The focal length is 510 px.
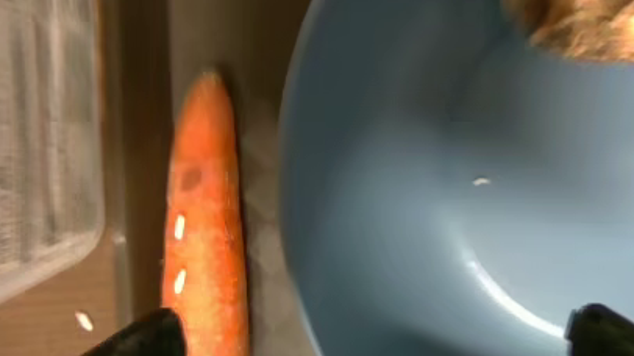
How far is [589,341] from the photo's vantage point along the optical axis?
0.08 m

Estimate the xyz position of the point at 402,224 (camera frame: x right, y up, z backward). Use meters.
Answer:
(0.027, -0.014, -0.160)

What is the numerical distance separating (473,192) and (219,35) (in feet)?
0.31

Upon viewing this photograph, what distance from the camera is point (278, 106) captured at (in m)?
0.16

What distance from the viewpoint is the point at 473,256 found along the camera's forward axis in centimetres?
15.9

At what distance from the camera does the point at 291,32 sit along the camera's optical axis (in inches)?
6.32

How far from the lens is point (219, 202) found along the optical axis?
0.15 metres

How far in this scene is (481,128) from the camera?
0.16m

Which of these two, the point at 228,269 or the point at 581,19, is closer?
the point at 581,19

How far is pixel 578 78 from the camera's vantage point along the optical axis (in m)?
0.15

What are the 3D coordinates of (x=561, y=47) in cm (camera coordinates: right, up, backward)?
(6.9, 3.7, -13.4)

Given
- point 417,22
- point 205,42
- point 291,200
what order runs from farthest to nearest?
point 205,42 > point 417,22 > point 291,200

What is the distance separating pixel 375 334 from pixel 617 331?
72 millimetres

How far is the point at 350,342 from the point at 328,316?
10 mm

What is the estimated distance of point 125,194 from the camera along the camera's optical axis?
0.17m

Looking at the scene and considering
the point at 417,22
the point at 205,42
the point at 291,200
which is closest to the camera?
the point at 291,200

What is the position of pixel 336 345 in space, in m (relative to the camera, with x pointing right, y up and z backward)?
(0.005, -0.040, -0.123)

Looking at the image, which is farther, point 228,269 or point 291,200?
point 228,269

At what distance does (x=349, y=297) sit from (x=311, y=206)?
28 millimetres

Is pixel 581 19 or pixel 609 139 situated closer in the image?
pixel 581 19

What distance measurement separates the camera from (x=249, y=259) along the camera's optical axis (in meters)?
0.17

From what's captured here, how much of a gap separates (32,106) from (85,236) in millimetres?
44

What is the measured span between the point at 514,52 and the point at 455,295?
0.261ft
